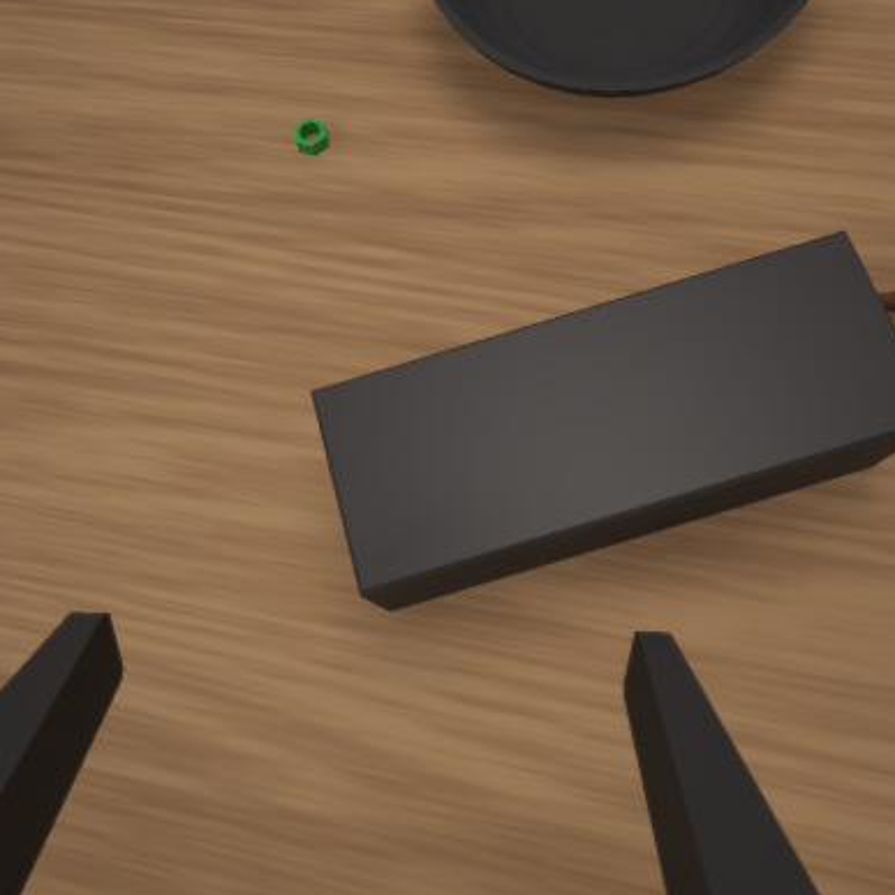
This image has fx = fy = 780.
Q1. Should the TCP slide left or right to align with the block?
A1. right

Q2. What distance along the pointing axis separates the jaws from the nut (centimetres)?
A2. 17

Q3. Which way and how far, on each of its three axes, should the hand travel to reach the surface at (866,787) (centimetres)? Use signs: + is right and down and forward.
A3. [11, 7, 2]

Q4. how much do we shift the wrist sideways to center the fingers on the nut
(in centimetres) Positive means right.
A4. -3

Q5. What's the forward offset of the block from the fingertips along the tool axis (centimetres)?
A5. 6

